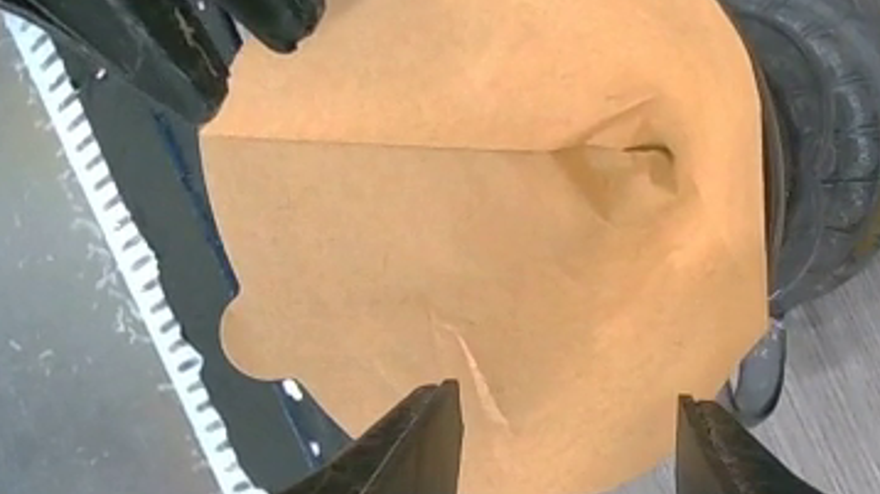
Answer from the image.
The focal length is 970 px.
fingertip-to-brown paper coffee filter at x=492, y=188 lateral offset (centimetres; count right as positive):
-1.6
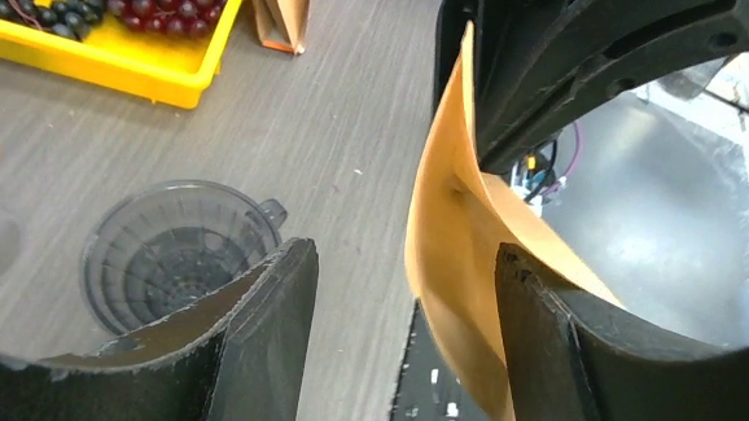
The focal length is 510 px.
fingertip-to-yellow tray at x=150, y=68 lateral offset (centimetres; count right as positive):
-23.6
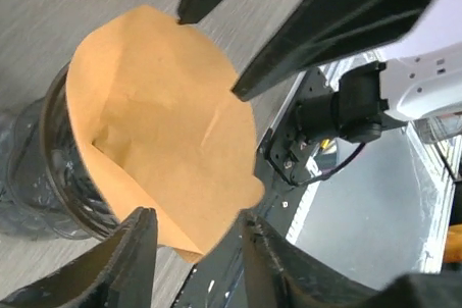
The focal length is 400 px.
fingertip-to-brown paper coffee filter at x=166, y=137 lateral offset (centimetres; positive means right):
-1.8
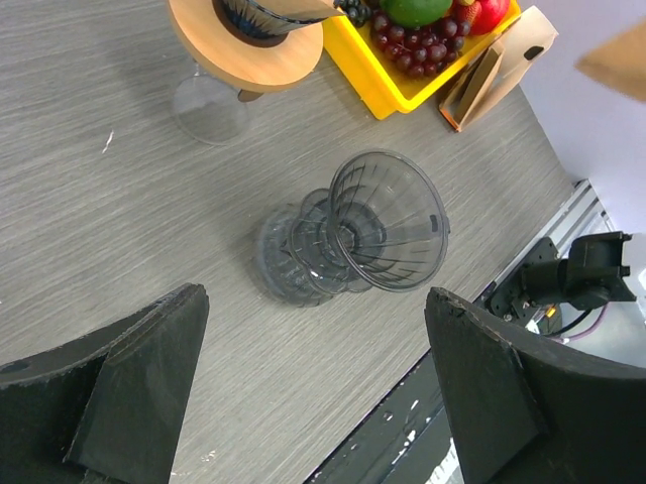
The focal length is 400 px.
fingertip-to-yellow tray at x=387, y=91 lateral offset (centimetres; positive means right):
+8.1
